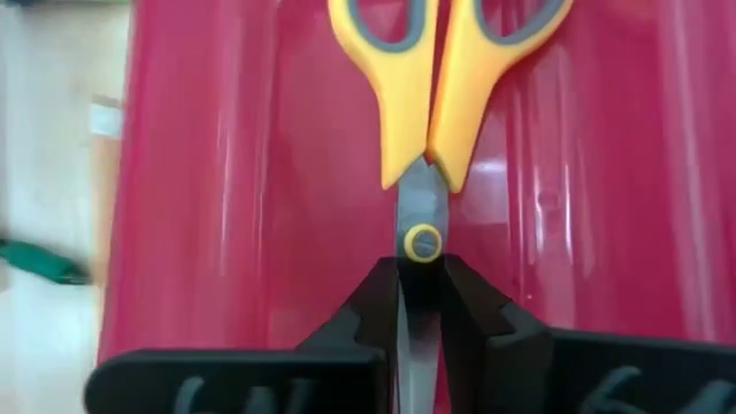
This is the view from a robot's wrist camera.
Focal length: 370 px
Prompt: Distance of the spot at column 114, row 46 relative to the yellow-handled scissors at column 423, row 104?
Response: 143 millimetres

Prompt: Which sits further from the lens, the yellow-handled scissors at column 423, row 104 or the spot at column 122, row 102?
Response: the spot at column 122, row 102

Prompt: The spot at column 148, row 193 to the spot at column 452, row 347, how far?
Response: 124 millimetres

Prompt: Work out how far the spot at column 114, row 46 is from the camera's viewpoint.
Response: 157 millimetres

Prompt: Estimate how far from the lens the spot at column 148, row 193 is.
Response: 142 millimetres

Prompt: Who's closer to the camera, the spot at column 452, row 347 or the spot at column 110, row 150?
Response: the spot at column 452, row 347

